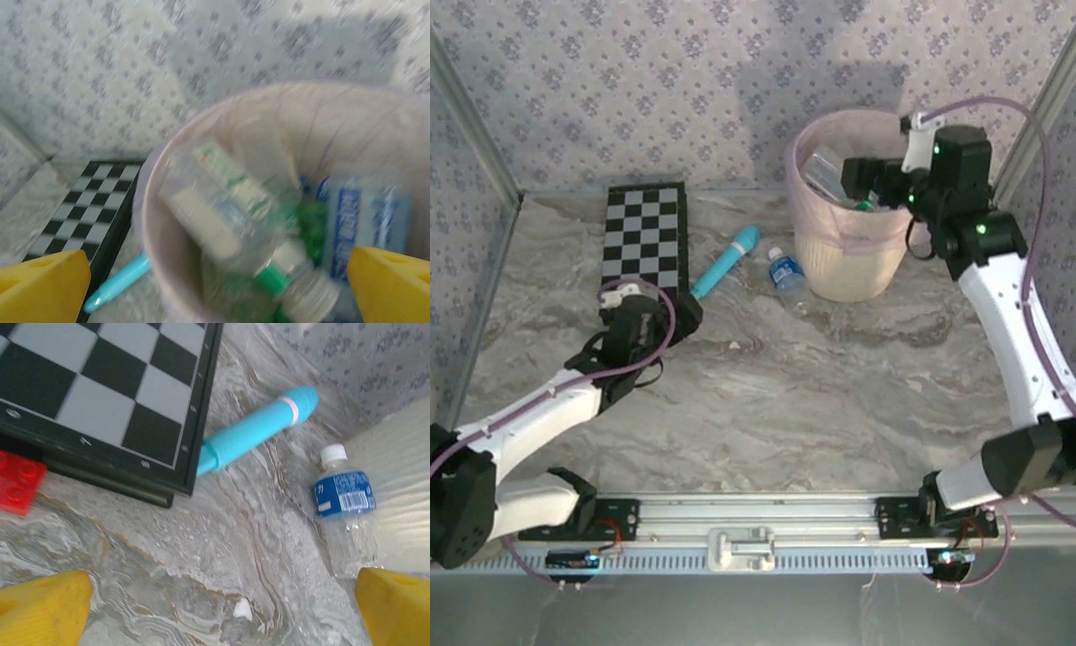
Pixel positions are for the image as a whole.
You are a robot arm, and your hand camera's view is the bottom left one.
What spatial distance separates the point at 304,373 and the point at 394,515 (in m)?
0.263

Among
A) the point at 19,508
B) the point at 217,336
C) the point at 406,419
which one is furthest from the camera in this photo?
the point at 406,419

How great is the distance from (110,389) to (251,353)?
24.9 cm

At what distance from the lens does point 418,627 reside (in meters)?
0.064

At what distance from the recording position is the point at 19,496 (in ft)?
0.499

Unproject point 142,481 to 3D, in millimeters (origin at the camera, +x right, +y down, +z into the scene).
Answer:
(-52, -2, 182)

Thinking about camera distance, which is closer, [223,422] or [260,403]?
[223,422]

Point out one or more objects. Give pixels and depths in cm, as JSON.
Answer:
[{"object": "small red toy brick", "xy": [18, 481], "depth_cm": 15.6}]

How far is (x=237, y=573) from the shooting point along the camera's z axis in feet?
0.810

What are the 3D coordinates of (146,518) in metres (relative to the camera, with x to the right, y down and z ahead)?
(-0.058, 0.027, 0.215)

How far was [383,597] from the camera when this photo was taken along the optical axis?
0.077 m

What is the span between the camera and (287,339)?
465 millimetres

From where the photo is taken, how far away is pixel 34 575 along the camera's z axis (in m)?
0.163

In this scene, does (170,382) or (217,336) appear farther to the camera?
(217,336)

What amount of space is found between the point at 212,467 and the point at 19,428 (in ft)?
0.464

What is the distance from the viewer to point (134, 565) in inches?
7.81

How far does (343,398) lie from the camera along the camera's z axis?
19.33 inches

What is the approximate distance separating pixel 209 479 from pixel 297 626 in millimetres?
175
